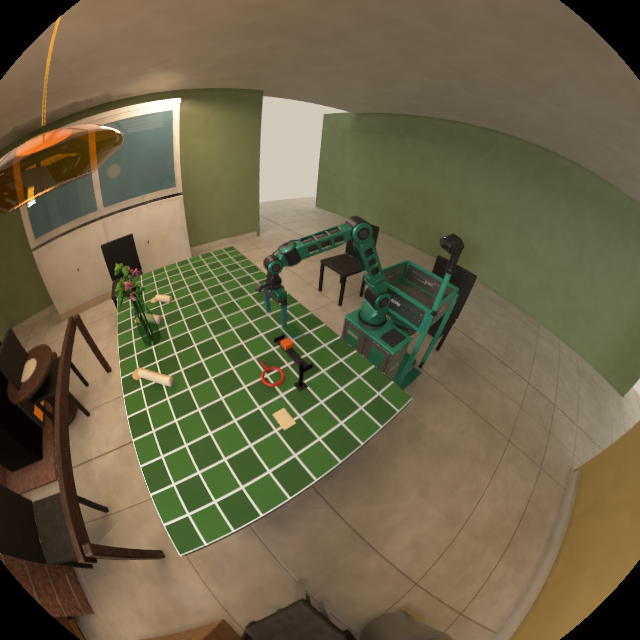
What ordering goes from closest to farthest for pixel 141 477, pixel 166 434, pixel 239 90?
1. pixel 166 434
2. pixel 141 477
3. pixel 239 90

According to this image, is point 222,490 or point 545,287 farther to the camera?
point 545,287

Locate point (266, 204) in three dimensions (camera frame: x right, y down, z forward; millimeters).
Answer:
(-1660, -3583, 6766)

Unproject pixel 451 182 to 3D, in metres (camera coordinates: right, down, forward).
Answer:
(2.485, -2.599, 3.565)

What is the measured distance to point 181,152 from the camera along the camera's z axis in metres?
2.644

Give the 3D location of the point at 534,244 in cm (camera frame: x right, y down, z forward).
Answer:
(362.9, -127.7, 278.7)

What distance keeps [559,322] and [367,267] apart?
4357 millimetres

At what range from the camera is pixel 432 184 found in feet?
12.752

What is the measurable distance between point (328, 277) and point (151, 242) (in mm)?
2642

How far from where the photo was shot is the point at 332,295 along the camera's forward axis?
10.040ft

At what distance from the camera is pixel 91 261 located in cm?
215.6

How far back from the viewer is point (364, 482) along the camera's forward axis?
136.6 cm

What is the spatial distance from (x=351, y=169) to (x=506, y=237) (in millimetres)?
3984

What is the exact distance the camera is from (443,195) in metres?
3.818

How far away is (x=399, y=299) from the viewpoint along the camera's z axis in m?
1.384

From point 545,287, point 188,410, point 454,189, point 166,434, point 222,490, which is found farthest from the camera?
point 454,189

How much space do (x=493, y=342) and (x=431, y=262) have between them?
7.346 ft

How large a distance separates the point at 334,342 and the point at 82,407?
2.240 metres

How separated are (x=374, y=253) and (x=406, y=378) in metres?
1.263

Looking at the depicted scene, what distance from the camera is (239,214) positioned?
3.981m

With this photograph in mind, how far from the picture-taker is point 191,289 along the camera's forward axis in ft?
5.244

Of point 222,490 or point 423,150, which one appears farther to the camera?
point 423,150

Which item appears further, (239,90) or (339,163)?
(339,163)
